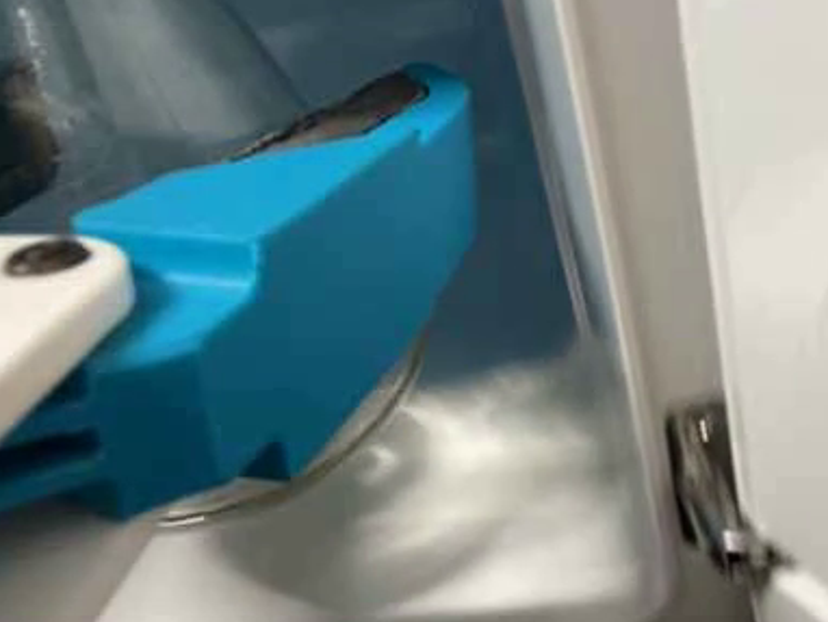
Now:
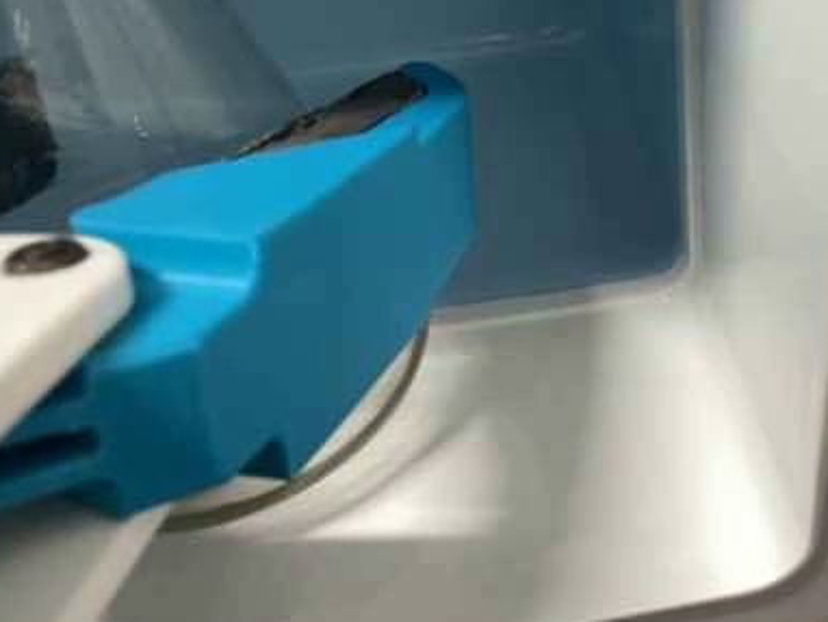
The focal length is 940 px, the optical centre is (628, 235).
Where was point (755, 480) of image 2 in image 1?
[633, 537]
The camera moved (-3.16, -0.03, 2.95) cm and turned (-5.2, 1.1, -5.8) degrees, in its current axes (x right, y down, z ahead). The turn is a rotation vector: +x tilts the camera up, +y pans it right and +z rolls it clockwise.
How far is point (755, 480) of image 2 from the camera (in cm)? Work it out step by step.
Match in image 1: (633, 537)
Lens distortion: small
Without the rotation = (633, 537) rotated by (5.2, -1.1, 5.8) degrees = (590, 444)
Disparity in x = 590 − 755 = -165 px
Pixels from centre = 590 − 628 = -38 px
Depth = (focal length × move right − pixels from centre × move ahead) / disparity = (940 × (-3.16) − (-38) × 2.95) / (-165) = (-2970.4 − (-112.1)) / (-165) = -2858.3 / (-165) = 17.3 cm
